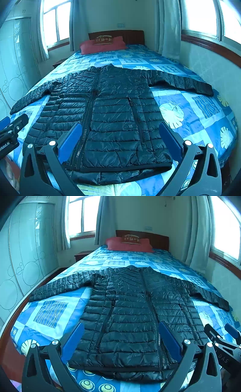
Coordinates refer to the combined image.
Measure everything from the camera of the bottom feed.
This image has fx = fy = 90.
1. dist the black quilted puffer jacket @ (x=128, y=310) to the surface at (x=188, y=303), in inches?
12.5 inches
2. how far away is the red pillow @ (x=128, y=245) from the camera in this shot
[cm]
138.4 centimetres
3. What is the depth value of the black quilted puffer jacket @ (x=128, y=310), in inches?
13.1 inches
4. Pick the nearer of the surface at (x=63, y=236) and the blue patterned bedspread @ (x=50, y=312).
The blue patterned bedspread @ (x=50, y=312)
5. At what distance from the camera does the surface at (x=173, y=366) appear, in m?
0.156 metres
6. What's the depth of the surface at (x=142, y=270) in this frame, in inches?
25.9 inches
